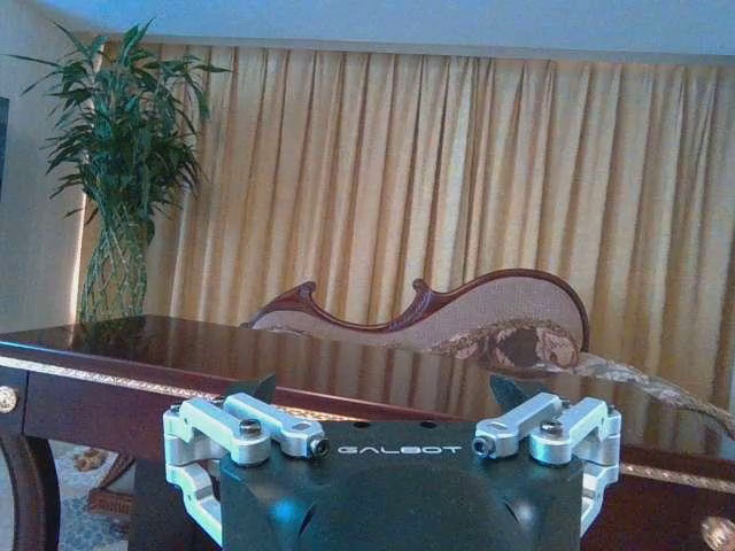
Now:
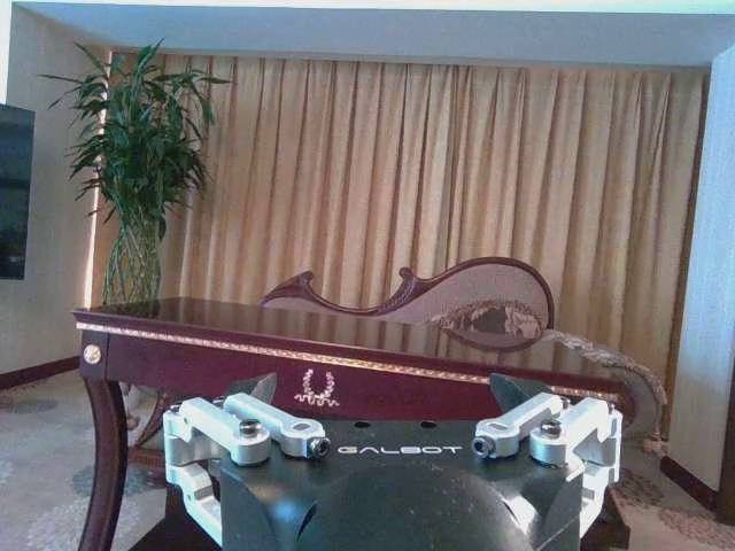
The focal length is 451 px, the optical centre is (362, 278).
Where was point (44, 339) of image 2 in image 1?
hidden
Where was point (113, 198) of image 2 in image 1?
[95, 196]
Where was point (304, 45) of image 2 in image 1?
[311, 32]
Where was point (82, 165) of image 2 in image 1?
[59, 160]
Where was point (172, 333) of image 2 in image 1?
[112, 373]
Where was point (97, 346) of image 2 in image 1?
[12, 388]
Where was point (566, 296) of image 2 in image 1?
[598, 314]
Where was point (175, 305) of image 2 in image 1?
[133, 329]
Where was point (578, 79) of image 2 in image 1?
[612, 74]
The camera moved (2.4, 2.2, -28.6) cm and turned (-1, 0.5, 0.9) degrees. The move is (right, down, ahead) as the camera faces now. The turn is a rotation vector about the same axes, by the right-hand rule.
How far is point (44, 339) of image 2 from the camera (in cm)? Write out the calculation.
Same point in image 1: hidden, so can't triangulate
Estimated depth ~ 300.5 cm
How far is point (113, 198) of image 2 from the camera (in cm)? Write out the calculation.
Same point in image 1: (95, 196)
Lens distortion: small
With the camera's turn undone = (95, 196) rotated by (1, -0.5, -0.9) degrees = (87, 192)
Disparity in x = 87 - 113 = -26 px
Pixels from centre = 87 - 362 = -275 px
Depth = (focal length * move right - pixels from centre * move ahead) / disparity = (451 * 2.4 - (-275) * (-28.6)) / (-26) = (1082.4 - 7865) / (-26) = -6782.6 / (-26) = 260.9 cm
